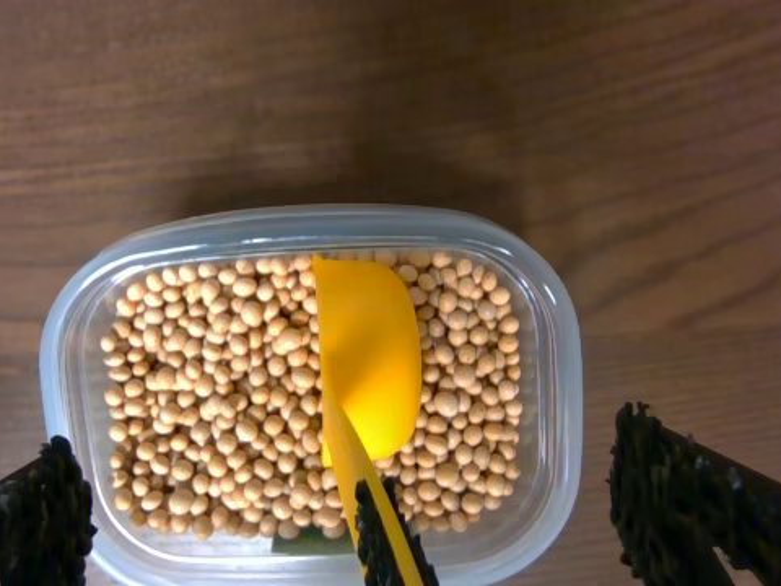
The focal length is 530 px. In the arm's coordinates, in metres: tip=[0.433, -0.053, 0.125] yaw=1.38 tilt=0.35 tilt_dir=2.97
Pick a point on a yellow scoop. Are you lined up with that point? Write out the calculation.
Yellow scoop: pixel (366, 316)
Where the gripper would land: (334, 402)
Offset right in the image ~ 0.010 m
Offset up in the image ~ 0.023 m
Image right, in the arm's axes = (cos(yaw), sin(yaw)) = (cos(1.38), sin(1.38)) = (0.190, 0.982)
Image up, in the arm's axes = (-sin(yaw), cos(yaw)) = (-0.982, 0.190)
Move = offset right * image right + offset up * image up = 0.010 * (0.190, 0.982) + 0.023 * (-0.982, 0.190) = (-0.021, 0.014) m
New position = tip + move = (0.433, -0.053) + (-0.021, 0.014) = (0.412, -0.039) m
Length of the move = sqrt((-0.021)**2 + 0.014**2) = 0.025 m
Lined up (within 0.02 m)? 0.025 >= 0.02, so no
